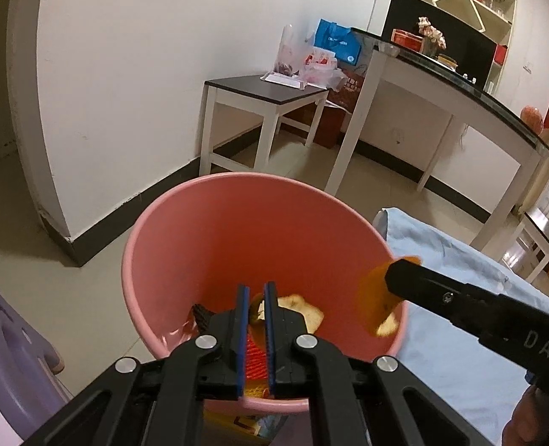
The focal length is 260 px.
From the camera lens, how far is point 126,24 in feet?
1.387

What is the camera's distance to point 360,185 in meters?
1.487

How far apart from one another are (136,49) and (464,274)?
840mm

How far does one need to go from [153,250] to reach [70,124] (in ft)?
1.684

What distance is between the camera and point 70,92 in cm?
39.6

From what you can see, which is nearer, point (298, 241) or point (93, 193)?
point (298, 241)

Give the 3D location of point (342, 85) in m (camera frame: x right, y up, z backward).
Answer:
(0.450, 0.882, -1.477)

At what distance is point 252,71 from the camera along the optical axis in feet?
3.733

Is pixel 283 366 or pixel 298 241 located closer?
pixel 283 366

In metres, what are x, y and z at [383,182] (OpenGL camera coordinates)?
(0.718, 0.262, -1.599)

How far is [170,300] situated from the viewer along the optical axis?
0.257 m

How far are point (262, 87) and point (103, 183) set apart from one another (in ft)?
2.269

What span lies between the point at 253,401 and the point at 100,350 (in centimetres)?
62.5

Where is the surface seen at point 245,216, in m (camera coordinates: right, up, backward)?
(-0.032, 0.007, -0.284)

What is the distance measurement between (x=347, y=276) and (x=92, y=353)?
637 mm

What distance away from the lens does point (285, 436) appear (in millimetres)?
232

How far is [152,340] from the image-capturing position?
4.60 inches

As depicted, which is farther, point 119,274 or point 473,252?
point 119,274

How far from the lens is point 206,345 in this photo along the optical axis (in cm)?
7.6

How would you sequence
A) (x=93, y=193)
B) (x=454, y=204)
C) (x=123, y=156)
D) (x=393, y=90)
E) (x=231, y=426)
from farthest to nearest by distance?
(x=454, y=204), (x=393, y=90), (x=123, y=156), (x=93, y=193), (x=231, y=426)

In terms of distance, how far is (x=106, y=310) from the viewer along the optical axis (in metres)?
0.577

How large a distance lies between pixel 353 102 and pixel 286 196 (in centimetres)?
159.3

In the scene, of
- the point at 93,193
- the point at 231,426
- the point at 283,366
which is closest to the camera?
the point at 283,366
